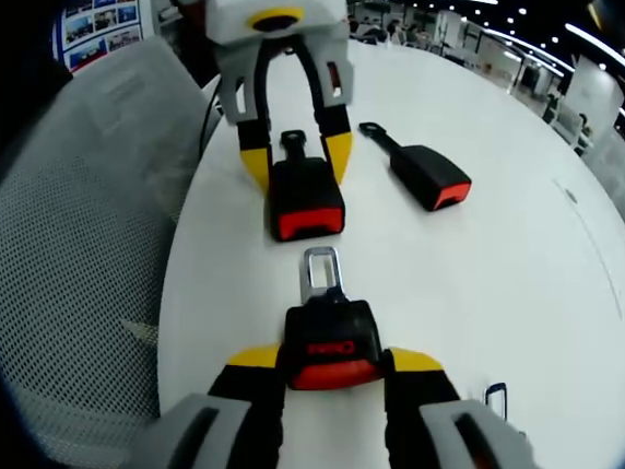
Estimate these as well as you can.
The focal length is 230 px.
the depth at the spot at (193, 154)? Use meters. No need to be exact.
Estimated at 0.27 meters.
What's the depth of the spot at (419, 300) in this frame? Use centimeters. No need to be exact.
It's about 14 centimeters away.
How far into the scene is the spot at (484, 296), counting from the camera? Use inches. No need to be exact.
Roughly 5 inches.
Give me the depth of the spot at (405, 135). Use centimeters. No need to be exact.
Estimated at 27 centimeters.
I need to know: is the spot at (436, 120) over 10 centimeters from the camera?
yes
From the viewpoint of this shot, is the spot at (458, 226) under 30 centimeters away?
yes
